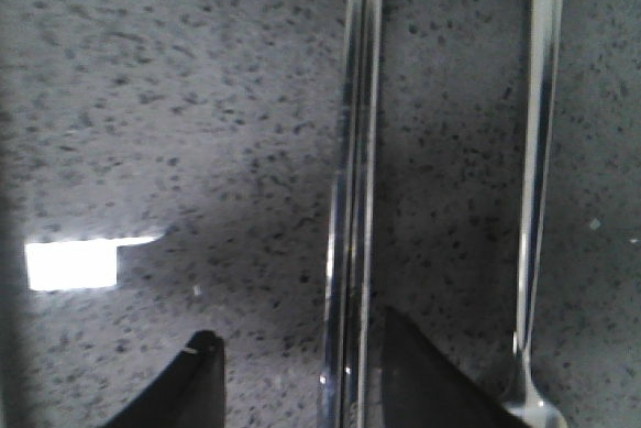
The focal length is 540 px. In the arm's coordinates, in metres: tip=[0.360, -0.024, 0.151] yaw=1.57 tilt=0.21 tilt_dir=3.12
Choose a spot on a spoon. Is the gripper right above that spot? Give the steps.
Spoon: at (522, 398)
Going straight down, the gripper lands at: (307, 314)
Gap right in the picture ≈ 0.061 m
Gap up in the picture ≈ -0.027 m
Picture right, in the arm's axes = (cos(yaw), sin(yaw)) = (cos(1.57), sin(1.57)) = (0.001, 1.000)
Picture up, in the arm's axes = (-sin(yaw), cos(yaw)) = (-1.000, 0.001)
Move = gap right * picture right + gap up * picture up = 0.061 * (0.001, 1.000) + (-0.027) * (-1.000, 0.001) = (0.027, 0.061) m
Goal = tip + move = (0.360, -0.024) + (0.027, 0.061) = (0.387, 0.037) m
Distance to move = sqrt(0.027^2 + 0.061^2) = 0.067 m
Lined up (within 0.02 m)? 0.067 >= 0.02, so no
